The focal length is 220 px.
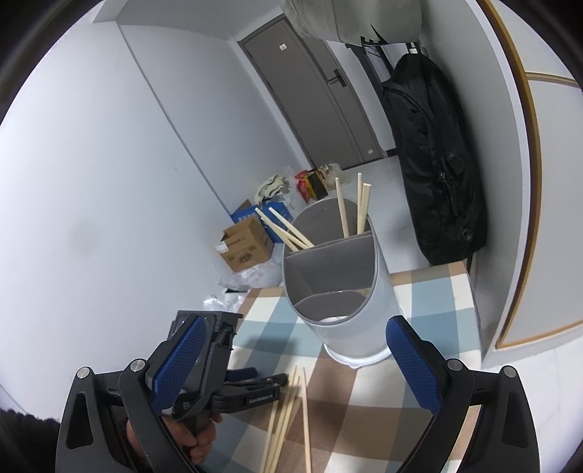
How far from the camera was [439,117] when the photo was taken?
252 mm

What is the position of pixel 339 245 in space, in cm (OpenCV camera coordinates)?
(4.2, -0.6, 22.2)

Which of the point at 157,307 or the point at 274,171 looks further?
the point at 274,171

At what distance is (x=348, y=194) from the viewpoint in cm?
173.4

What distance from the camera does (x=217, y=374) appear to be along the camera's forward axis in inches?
6.84

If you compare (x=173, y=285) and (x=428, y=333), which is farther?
(x=173, y=285)

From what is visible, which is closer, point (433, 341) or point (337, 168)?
point (433, 341)

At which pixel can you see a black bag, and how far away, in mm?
(437, 163), 290 mm

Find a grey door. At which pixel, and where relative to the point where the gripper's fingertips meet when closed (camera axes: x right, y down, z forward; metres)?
(309, 90), offset (0.116, -1.690, 1.737)

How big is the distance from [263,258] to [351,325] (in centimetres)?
104.5

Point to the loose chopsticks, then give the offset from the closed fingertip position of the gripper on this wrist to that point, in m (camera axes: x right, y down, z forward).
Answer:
(288,411), offset (-0.014, 0.164, 0.102)

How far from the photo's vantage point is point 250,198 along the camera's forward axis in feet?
5.298

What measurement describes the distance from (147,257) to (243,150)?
3.728ft

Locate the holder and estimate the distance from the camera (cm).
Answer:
(358, 316), 18.9 cm

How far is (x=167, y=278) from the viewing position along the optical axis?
971mm

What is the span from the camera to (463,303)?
0.228m

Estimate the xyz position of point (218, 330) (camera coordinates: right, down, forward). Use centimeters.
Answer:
(-7.3, 7.2, 18.8)

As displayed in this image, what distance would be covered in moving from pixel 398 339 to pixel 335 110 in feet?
7.856

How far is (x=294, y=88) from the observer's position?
1.889 m

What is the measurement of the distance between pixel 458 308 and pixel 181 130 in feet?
5.112

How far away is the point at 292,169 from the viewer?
7.248 feet
